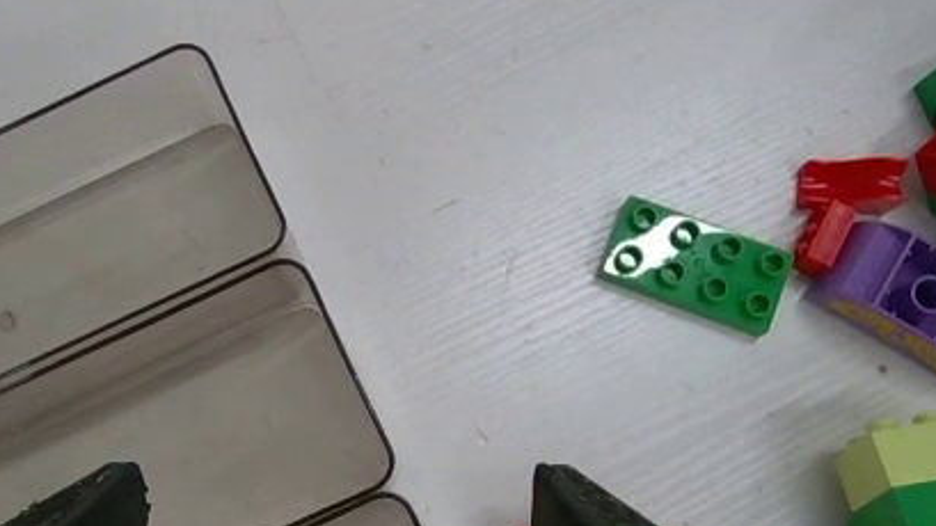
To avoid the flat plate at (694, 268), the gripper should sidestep left.
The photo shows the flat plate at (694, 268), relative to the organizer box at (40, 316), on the right.
